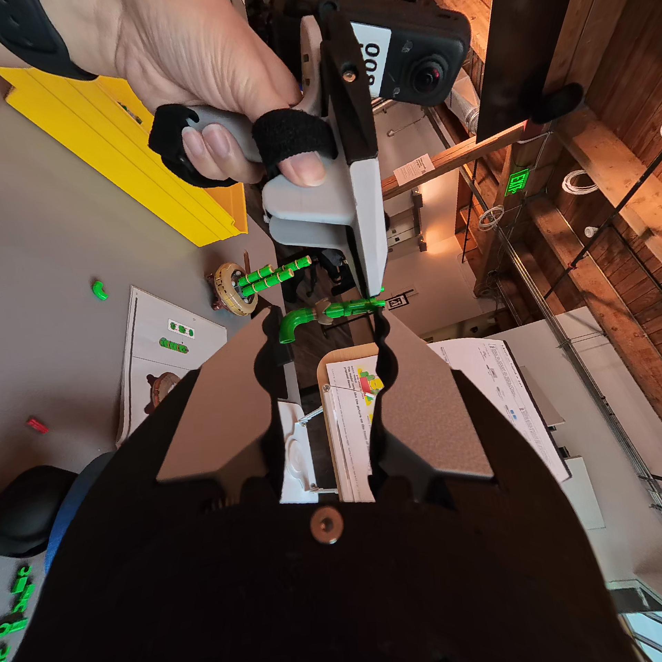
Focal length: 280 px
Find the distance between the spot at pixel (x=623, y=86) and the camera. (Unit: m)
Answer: 2.477 m
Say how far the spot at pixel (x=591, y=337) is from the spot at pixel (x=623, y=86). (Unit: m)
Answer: 2.835 m
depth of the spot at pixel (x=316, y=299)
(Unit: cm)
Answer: 381.3 cm
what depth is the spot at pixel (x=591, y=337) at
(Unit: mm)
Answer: 3853 mm
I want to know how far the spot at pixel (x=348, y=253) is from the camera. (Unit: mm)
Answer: 167 mm
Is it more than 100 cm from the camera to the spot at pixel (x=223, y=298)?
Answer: no
